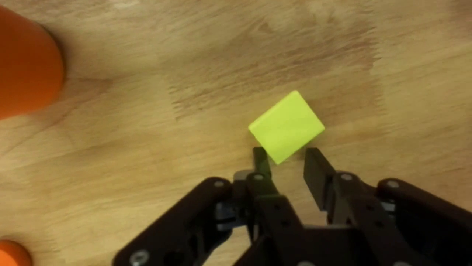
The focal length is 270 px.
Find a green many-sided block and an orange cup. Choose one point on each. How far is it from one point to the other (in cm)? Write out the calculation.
Green many-sided block: pixel (287, 126), depth ~ 15.2 cm
Orange cup: pixel (31, 65), depth ~ 13.7 cm
Difference in the image plane ~ 13.6 cm
Depth difference = 15.2 - 13.7 = 1.5 cm
Distance = sqrt(difference in the image plane**2 + depth difference**2) = sqrt(13.6**2 + 1.5**2) = 13.7 cm
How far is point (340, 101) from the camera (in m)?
0.176
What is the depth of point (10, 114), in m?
0.142
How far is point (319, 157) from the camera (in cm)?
15.0
